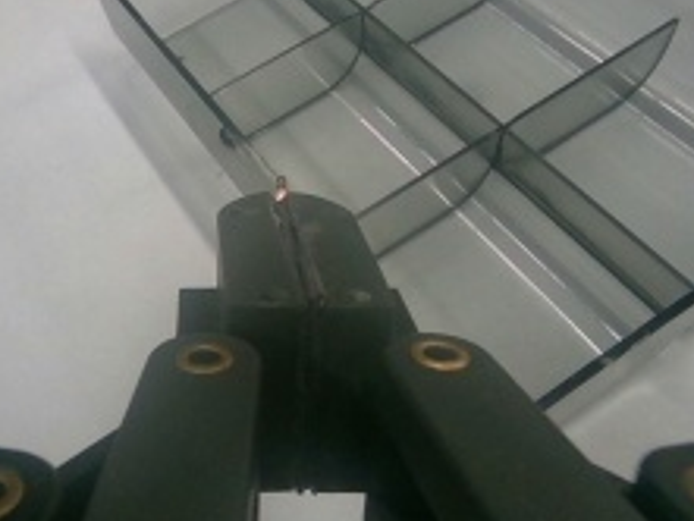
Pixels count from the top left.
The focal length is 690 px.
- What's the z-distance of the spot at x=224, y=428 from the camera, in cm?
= 6.3
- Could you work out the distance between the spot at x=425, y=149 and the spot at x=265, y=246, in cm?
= 11.9
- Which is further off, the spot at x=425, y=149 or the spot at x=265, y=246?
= spot at x=425, y=149
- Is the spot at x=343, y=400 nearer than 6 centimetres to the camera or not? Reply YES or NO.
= NO.
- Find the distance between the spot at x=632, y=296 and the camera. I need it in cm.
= 17.9
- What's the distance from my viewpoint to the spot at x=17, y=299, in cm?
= 18.8
